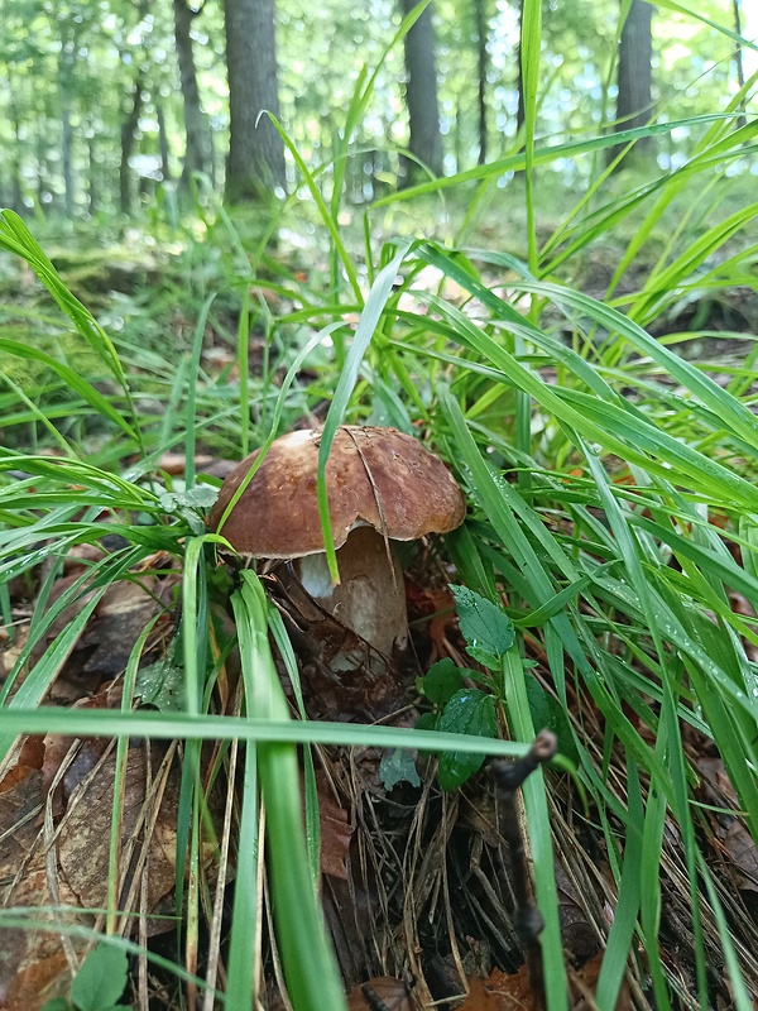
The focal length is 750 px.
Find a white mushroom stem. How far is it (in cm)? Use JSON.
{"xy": [361, 589], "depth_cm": 35.0}
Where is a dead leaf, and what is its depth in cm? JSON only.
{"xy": [332, 832], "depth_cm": 29.1}
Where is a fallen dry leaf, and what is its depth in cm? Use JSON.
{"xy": [135, 818], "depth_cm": 28.8}
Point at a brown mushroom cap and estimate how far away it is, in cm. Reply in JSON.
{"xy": [353, 493], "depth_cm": 31.3}
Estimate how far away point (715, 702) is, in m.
0.248
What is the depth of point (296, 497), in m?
0.311
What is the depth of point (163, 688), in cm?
31.1
